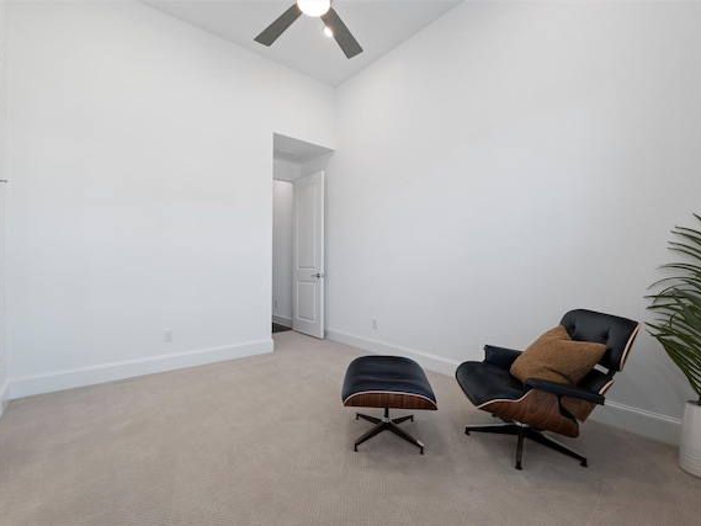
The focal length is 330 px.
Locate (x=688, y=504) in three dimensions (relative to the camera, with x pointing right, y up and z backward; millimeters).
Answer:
(1614, -1154, -1594)

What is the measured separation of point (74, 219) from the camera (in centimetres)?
294

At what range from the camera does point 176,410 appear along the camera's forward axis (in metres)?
2.50

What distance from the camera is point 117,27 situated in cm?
314

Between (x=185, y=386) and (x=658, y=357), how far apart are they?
3647mm

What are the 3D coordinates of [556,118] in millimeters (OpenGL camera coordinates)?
(1649, 1155, -2668)

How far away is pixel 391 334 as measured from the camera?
13.2ft

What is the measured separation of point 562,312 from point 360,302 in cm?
238

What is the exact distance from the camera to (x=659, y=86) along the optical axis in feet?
7.23

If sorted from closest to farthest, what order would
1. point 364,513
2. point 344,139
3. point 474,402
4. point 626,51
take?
point 364,513 → point 474,402 → point 626,51 → point 344,139

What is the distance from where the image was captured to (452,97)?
3414 millimetres

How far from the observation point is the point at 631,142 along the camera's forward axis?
2.31 metres

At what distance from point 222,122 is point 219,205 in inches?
37.0

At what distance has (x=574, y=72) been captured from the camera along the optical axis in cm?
257

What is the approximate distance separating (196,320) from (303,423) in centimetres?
194

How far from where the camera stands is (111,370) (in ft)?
10.2

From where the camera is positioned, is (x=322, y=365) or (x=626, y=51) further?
(x=322, y=365)

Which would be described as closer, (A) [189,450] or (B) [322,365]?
(A) [189,450]

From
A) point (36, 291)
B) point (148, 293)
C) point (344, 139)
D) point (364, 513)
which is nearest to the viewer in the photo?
point (364, 513)

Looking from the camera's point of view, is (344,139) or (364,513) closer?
(364,513)

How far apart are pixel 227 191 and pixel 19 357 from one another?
2338mm

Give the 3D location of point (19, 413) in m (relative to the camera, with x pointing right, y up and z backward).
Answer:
(-2.41, -1.09, -2.42)

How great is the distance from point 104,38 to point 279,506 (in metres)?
4.04
